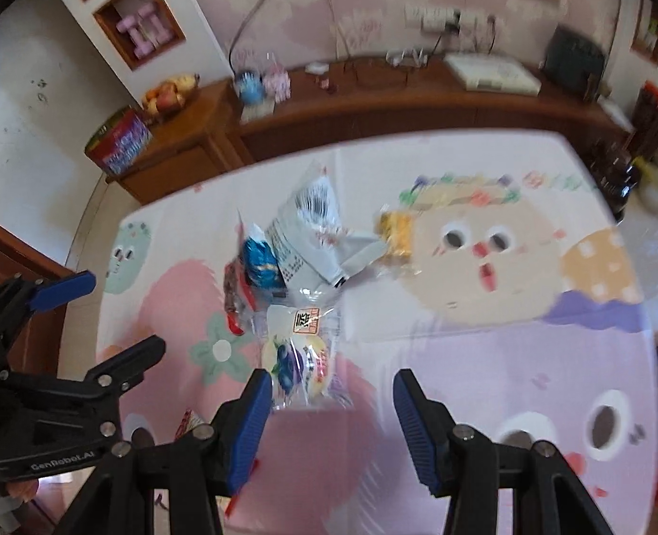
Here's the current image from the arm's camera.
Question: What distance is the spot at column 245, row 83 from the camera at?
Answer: 35.0 inches

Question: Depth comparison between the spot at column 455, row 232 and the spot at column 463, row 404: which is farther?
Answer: the spot at column 455, row 232

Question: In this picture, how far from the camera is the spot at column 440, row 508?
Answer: 6.0 inches

